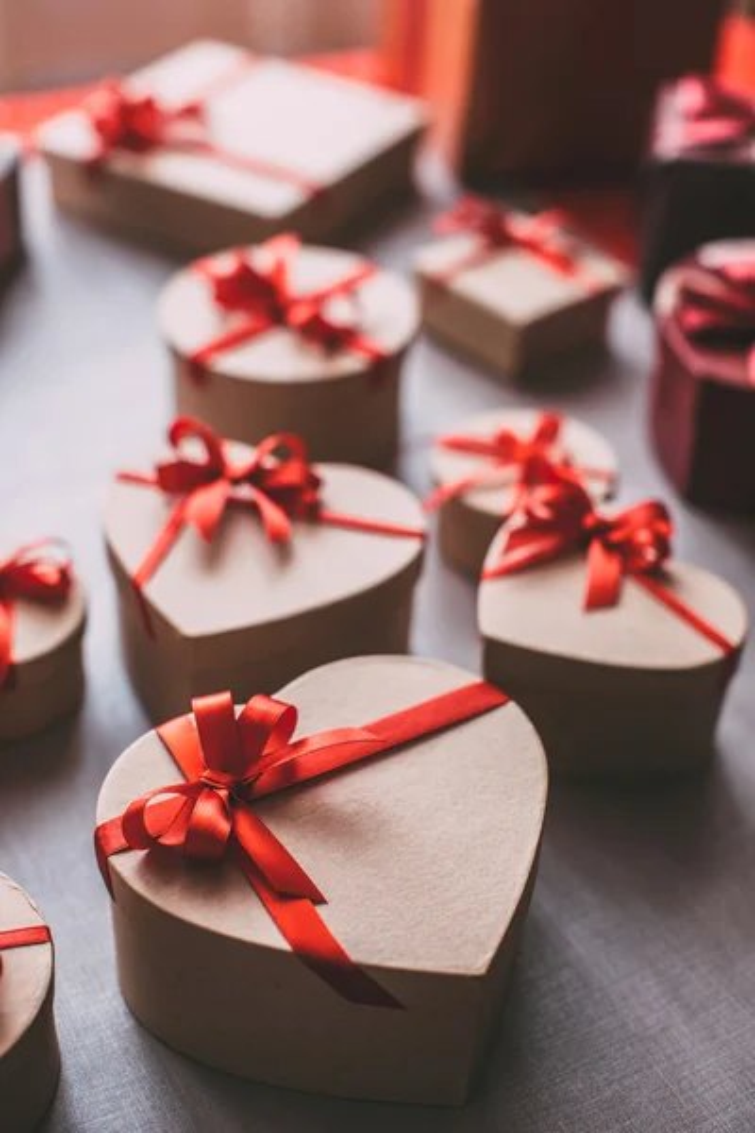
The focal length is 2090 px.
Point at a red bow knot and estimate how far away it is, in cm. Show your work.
Pixel: (280, 303)
Edges: (212, 293), (384, 352)
Span in the image = sqrt((384 - 212)^2 + (352 - 293)^2) = 182 px
Actual span ≈ 9.3 cm
Distance = focal length * actual span / span in the image = 2090 * 9.3 / 182 = 106.8 cm
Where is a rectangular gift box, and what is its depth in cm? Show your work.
Pixel: (267, 142)
Edges: (51, 169), (418, 138)
Span in the image = sqrt((418 - 51)^2 + (169 - 138)^2) = 368 px
Actual span ≈ 22.6 cm
Distance = focal length * actual span / span in the image = 2090 * 22.6 / 368 = 128.4 cm
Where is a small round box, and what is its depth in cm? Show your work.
Pixel: (293, 359)
Edges: (163, 333), (399, 378)
Span in the image = sqrt((399 - 163)^2 + (378 - 333)^2) = 240 px
Actual span ≈ 12.2 cm
Distance = focal length * actual span / span in the image = 2090 * 12.2 / 240 = 106.2 cm
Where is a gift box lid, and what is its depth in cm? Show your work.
Pixel: (372, 828)
Edges: (112, 858), (542, 809)
Span in the image = sqrt((542 - 112)^2 + (858 - 809)^2) = 433 px
Actual span ≈ 16.4 cm
Distance = focal length * actual span / span in the image = 2090 * 16.4 / 433 = 79.2 cm
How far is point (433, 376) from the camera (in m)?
1.178
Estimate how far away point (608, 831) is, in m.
0.897
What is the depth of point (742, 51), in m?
1.630
